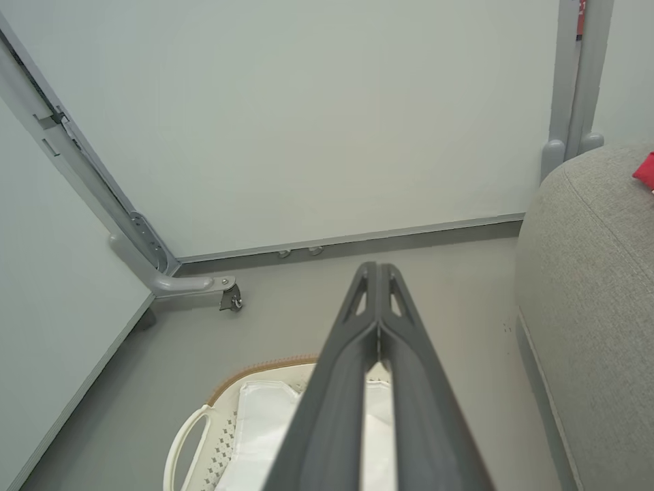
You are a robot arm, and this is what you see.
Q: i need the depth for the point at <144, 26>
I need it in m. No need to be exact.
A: 0.65 m
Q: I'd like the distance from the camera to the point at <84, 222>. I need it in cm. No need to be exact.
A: 76 cm
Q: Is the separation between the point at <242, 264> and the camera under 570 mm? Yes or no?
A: no
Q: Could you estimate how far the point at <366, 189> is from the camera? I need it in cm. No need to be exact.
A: 76 cm
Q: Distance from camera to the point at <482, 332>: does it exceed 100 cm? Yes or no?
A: no
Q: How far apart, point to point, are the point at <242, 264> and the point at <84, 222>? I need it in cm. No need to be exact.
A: 40 cm
